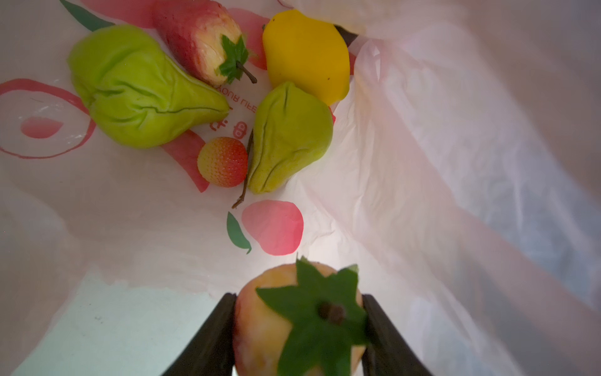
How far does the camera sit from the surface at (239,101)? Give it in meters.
0.200
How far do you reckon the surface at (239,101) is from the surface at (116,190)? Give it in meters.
0.121
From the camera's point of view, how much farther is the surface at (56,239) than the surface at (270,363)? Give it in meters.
0.076
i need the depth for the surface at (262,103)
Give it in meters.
0.171
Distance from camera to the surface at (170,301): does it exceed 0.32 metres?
nope
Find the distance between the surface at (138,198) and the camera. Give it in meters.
0.163
